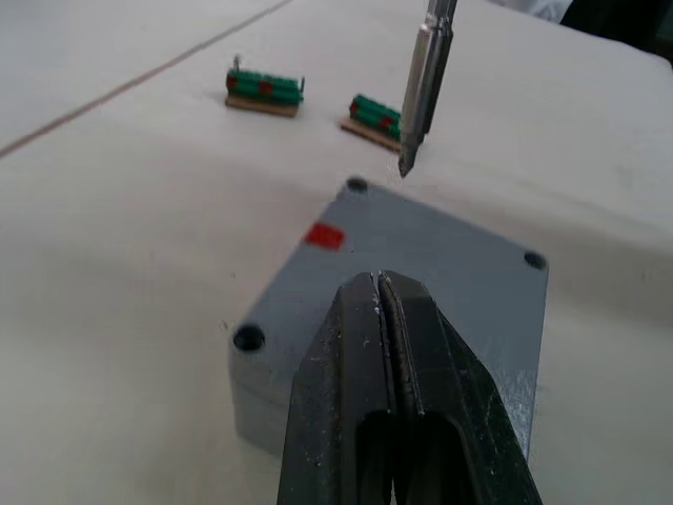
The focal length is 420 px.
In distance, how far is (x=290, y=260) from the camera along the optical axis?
12.1 cm

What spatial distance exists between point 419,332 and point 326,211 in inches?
2.90

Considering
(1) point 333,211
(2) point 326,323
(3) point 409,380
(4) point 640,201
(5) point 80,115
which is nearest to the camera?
(3) point 409,380

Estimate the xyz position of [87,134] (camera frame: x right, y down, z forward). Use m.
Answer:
(-0.133, -0.062, 0.221)

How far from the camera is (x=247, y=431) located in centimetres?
12.8

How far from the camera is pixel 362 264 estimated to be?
12.2 cm

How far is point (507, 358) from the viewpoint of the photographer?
107mm

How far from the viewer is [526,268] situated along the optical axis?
13.1 cm

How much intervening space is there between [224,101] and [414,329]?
0.237 metres

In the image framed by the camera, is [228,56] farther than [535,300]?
Yes

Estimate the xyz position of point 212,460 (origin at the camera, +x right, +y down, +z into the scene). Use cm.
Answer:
(-3.8, 6.5, 12.8)

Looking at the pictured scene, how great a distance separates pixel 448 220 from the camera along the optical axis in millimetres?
137

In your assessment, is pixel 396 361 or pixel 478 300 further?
pixel 478 300

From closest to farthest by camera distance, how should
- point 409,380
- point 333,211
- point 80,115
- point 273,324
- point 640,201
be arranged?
point 409,380 → point 273,324 → point 333,211 → point 80,115 → point 640,201

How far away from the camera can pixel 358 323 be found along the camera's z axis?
0.072 metres

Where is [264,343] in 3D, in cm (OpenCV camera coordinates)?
(-1.7, 2.3, 10.1)

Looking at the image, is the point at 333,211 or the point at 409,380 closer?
the point at 409,380

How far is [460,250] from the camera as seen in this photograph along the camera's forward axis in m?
0.130

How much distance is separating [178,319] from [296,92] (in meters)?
0.165

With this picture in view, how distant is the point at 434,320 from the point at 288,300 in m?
0.049

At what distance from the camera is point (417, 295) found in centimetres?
8.1

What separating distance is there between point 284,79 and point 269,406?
0.213 meters

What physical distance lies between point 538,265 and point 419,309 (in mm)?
81
